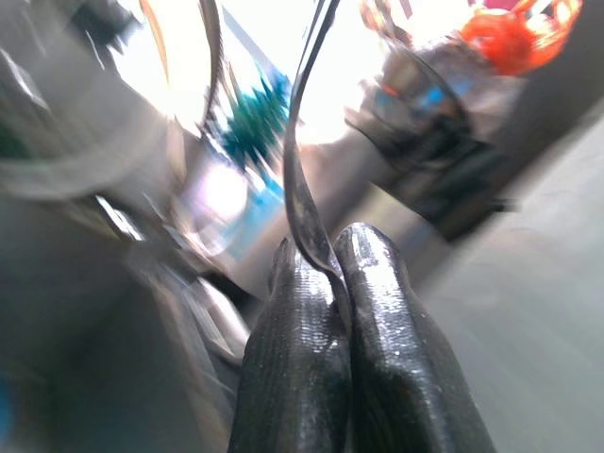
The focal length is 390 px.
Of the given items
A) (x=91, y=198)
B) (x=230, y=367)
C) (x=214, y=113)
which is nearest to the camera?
(x=214, y=113)

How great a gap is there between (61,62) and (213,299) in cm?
26.5

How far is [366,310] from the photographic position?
63 millimetres

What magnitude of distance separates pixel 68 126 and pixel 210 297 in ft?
0.726

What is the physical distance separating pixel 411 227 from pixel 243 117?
20.5cm

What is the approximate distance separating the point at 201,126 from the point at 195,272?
0.187m

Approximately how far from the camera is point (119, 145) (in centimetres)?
39.8

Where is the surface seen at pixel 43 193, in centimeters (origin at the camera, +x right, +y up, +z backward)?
(-25.7, 3.2, -36.5)

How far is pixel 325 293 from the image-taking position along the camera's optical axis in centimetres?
6.7

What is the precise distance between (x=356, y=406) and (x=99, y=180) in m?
0.414

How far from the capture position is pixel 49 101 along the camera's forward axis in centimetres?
34.7

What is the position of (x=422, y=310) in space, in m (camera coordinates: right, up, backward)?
(0.020, -0.015, -0.065)

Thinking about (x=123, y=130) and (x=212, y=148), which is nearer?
(x=212, y=148)

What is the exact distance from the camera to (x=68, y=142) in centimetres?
37.2

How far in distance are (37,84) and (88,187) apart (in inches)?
4.11

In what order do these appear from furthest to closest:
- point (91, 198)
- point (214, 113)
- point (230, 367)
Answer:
point (91, 198) > point (230, 367) > point (214, 113)

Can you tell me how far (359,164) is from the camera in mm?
425

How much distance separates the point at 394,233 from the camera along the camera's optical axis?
15.24 inches

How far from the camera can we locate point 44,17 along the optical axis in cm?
32.1

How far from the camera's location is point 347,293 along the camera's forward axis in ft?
0.223

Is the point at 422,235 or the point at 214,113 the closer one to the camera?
the point at 214,113

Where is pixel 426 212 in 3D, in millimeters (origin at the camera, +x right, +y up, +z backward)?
(135, 15, -415)
